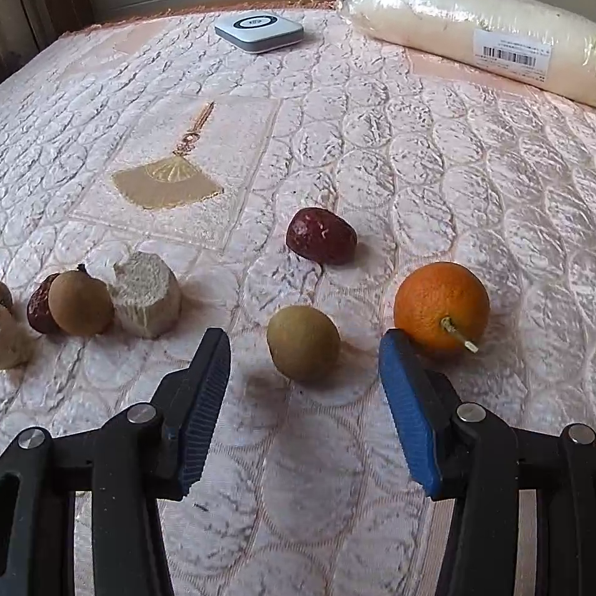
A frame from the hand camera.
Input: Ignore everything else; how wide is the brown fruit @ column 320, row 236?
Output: 2.8 cm
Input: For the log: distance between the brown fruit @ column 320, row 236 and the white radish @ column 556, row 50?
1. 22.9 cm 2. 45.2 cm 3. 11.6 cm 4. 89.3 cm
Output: 1.
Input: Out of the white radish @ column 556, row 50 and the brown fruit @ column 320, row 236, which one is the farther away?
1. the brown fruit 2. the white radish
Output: 2.
